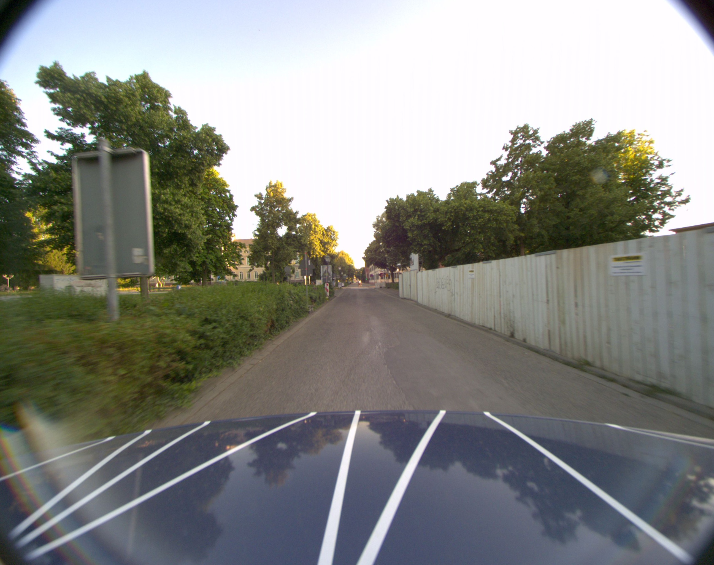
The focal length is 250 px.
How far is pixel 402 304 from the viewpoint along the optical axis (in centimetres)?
1771

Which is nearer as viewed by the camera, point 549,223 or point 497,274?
point 497,274

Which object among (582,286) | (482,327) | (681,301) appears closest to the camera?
(681,301)

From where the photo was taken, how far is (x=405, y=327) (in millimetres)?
9134

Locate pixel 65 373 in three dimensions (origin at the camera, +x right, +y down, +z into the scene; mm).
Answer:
(-2367, 714, 2028)

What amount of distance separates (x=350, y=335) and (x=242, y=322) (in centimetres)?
377

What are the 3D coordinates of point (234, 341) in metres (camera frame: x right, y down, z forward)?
(-2.29, 1.03, 4.62)

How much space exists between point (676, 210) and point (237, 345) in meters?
29.5

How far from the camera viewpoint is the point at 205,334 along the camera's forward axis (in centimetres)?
396

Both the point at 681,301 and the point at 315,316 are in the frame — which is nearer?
the point at 681,301

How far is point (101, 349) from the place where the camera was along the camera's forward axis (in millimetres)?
2538

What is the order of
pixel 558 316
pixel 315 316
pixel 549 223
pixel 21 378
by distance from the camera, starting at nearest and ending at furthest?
pixel 21 378
pixel 558 316
pixel 315 316
pixel 549 223

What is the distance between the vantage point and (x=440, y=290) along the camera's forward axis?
38.2 ft

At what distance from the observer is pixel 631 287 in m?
3.49

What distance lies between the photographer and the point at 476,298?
8.16m

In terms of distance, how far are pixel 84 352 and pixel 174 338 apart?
38.3 inches

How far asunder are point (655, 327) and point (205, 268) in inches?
1274

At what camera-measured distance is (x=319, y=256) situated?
69.4 metres

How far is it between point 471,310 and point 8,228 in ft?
71.7

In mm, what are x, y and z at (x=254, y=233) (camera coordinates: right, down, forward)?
(-13710, -6744, 32947)

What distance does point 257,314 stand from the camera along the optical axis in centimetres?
568

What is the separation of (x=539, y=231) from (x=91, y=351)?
2551 cm
